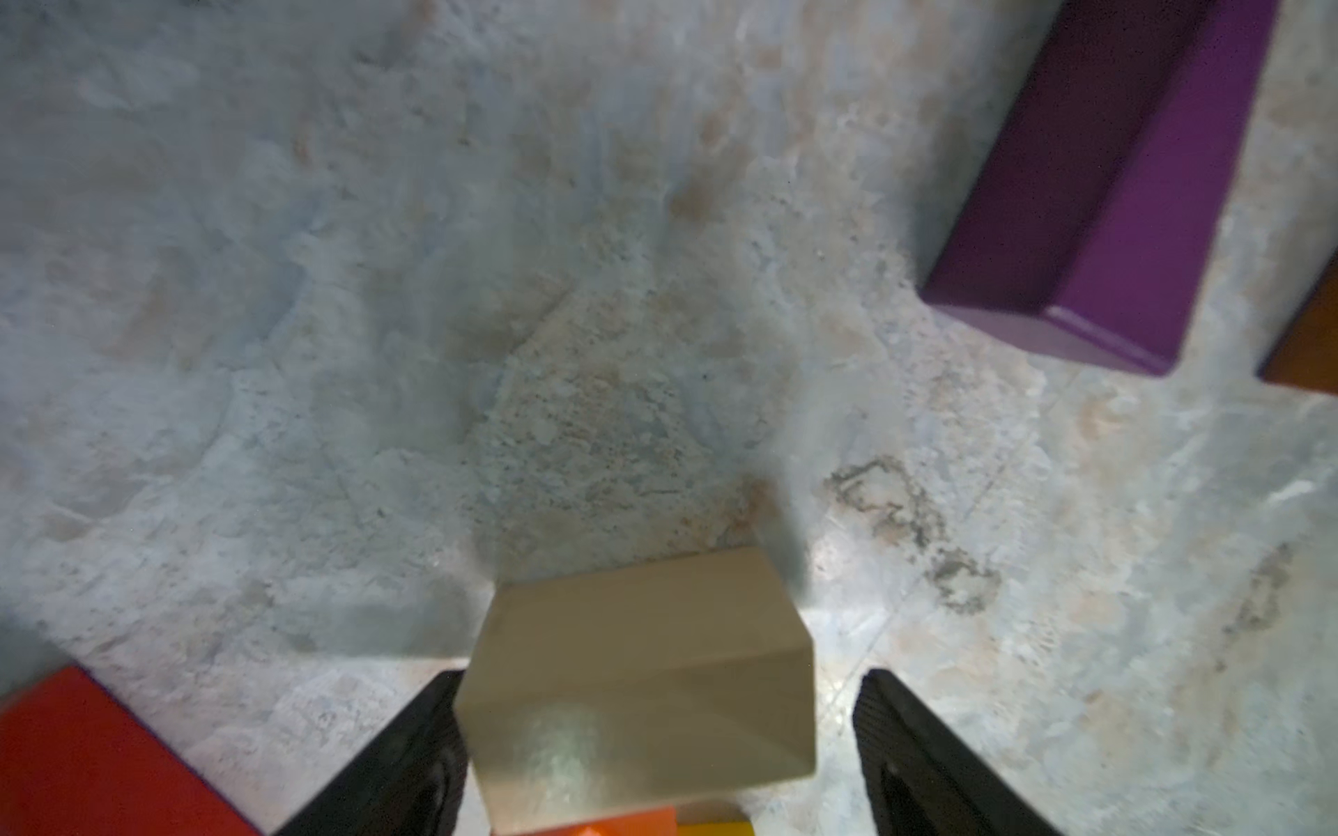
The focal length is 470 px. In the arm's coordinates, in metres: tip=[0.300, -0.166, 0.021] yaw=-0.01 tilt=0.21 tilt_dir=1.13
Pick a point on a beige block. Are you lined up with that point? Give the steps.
Beige block: pixel (644, 680)
Going straight down, the gripper lands at: (660, 691)
Offset right in the picture ≈ -0.004 m
Offset up in the picture ≈ 0.017 m
Picture right, in the arm's axes = (cos(yaw), sin(yaw)) = (cos(-0.01), sin(-0.01)) = (1.000, -0.010)
Picture up, in the arm's axes = (-sin(yaw), cos(yaw)) = (0.010, 1.000)
Move = offset right × picture right + offset up × picture up = -0.004 × (1.000, -0.010) + 0.017 × (0.010, 1.000) = (-0.004, 0.017) m
Target = tip + move = (0.300, -0.166) + (-0.004, 0.017) = (0.296, -0.149) m
Distance to move = √((-0.004)² + 0.017²) = 0.017 m
Lined up (within 0.02 m)? 0.017 < 0.02, so yes
